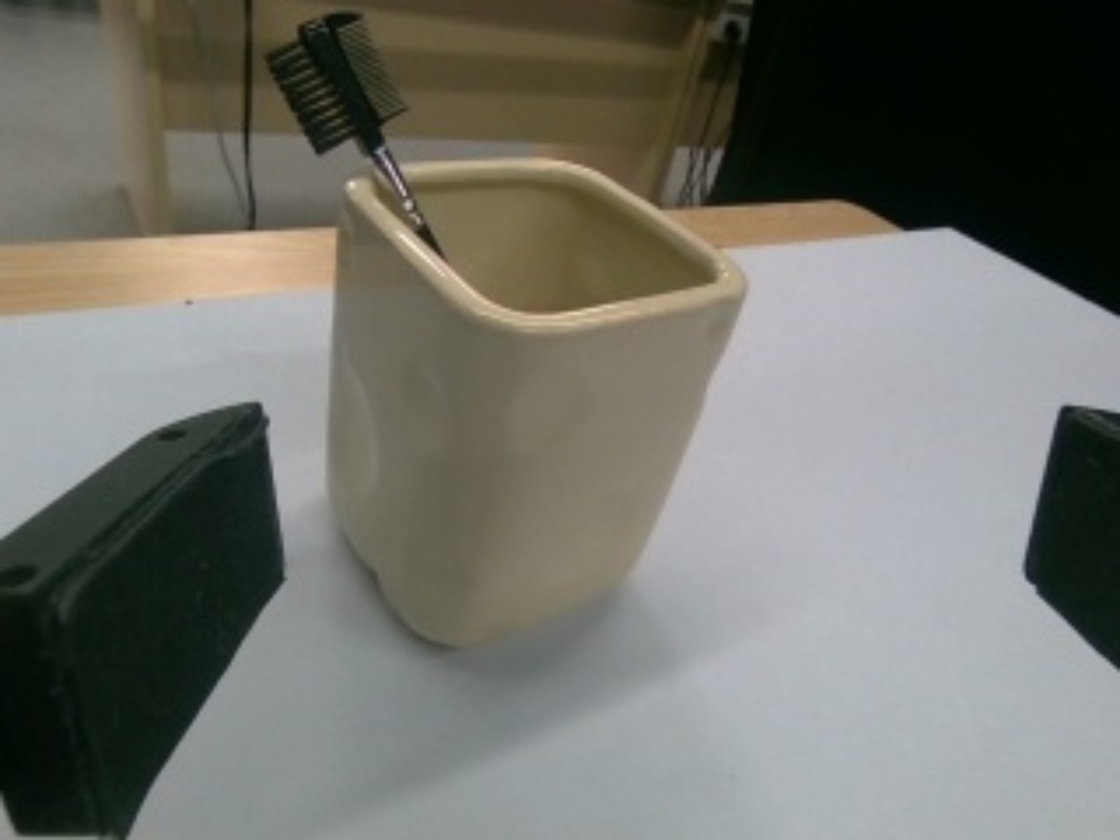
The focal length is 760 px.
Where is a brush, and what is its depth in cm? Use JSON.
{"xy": [334, 82], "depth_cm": 16.5}
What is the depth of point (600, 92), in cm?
175.5
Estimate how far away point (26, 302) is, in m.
0.329
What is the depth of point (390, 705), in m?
0.195
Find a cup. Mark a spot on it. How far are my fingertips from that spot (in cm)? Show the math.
Where the fingertips would meet: at (641, 433), depth ≈ 11.2 cm
Cup: at (530, 348), depth ≈ 14.6 cm
Ahead = object depth − fingertip depth = 14.6 − 11.2 = 3.4 cm
Right of the fingertips ≈ -1.8 cm
Down from the fingertips ≈ -1.6 cm
Distance = √(ahead² + right² + down²) = √(3.4² + (-1.8)² + (-1.6)²) = 4.2 cm
